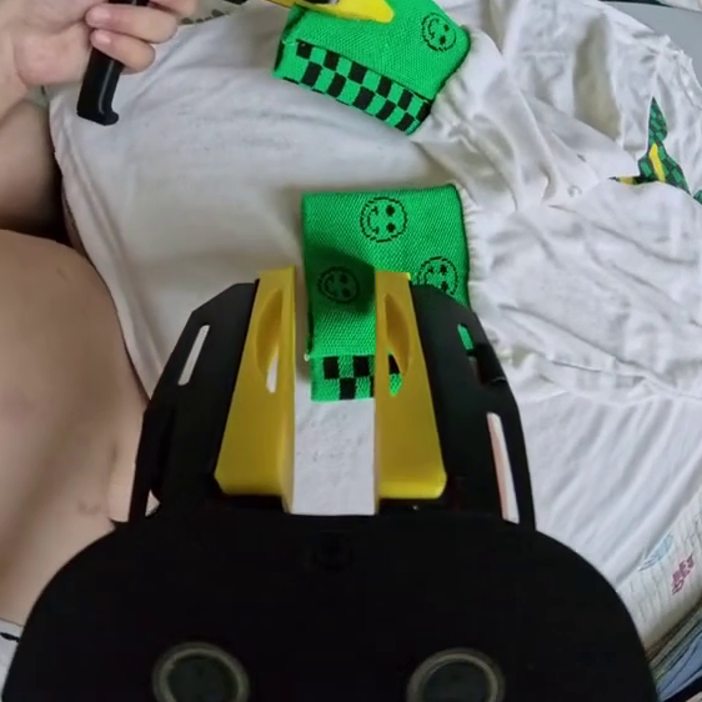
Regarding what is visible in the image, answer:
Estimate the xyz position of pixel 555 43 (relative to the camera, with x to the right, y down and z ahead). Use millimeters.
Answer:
(282, -388, 300)

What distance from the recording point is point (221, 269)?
231mm

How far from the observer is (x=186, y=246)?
0.228 metres

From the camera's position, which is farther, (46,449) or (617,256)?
(617,256)

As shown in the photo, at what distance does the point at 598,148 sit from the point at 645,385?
0.801 ft

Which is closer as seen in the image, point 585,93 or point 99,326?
point 99,326

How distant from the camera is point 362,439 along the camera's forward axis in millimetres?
246

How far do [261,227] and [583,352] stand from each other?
0.282 m

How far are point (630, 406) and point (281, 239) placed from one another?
0.345 metres

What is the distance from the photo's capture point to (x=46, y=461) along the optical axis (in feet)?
0.610

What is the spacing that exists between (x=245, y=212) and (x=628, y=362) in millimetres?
361

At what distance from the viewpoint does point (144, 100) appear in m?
0.214

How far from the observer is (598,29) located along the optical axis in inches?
12.59

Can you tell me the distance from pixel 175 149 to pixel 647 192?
492 mm

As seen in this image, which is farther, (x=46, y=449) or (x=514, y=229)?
(x=514, y=229)

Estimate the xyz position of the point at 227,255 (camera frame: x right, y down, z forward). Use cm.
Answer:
(-8.7, -6.6, 23.2)

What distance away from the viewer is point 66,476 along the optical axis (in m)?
0.204

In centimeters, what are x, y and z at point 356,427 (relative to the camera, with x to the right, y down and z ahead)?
(0.4, 5.4, 24.6)

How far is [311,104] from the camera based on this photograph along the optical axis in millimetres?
237

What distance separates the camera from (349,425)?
0.805 ft

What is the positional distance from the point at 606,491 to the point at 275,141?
42.4 cm
